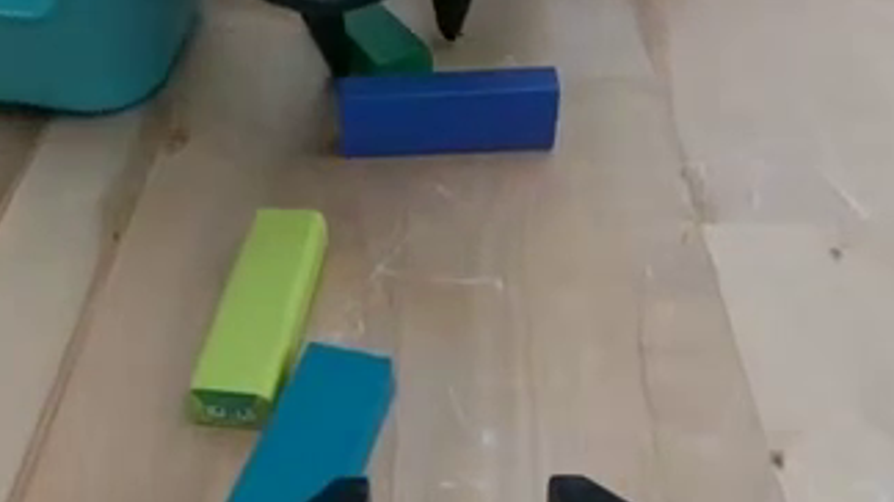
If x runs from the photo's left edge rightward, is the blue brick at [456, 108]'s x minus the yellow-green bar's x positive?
yes
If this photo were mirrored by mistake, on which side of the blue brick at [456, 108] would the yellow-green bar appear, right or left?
right
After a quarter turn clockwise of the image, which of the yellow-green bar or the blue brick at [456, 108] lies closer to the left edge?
the yellow-green bar
